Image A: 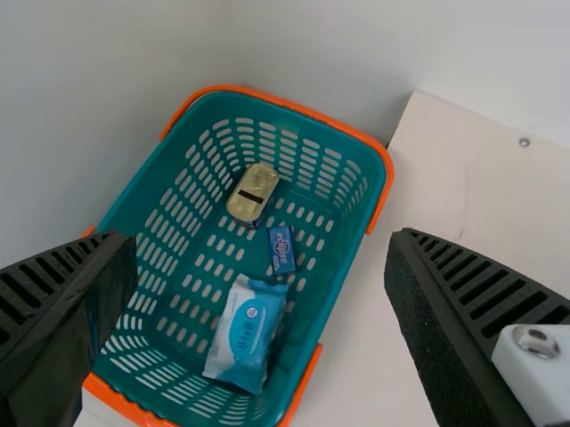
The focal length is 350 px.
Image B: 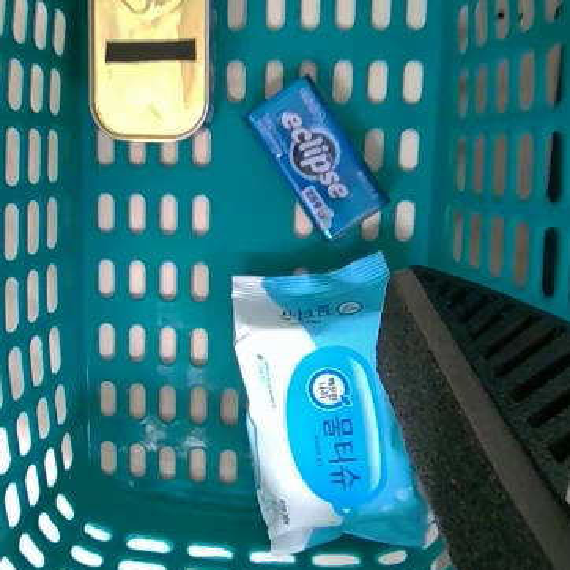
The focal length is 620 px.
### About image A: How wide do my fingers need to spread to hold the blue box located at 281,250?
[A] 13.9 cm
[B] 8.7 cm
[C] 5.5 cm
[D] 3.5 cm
[D]

